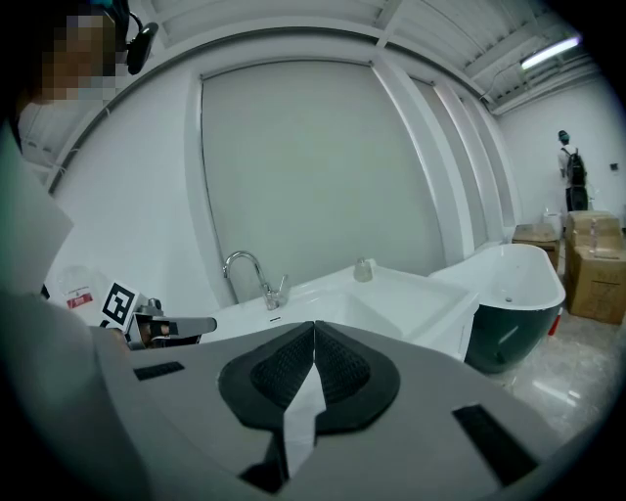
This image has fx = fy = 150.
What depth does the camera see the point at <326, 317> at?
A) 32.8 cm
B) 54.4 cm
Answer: B
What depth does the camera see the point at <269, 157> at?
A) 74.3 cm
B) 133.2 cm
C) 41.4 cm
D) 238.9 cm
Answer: A
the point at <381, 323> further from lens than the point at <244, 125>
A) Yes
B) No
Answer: B
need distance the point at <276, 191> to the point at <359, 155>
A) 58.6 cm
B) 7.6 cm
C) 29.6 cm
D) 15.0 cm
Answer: A
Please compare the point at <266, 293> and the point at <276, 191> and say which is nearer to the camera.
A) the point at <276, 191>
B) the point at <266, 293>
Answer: B
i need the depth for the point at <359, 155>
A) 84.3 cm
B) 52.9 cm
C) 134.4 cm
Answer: A
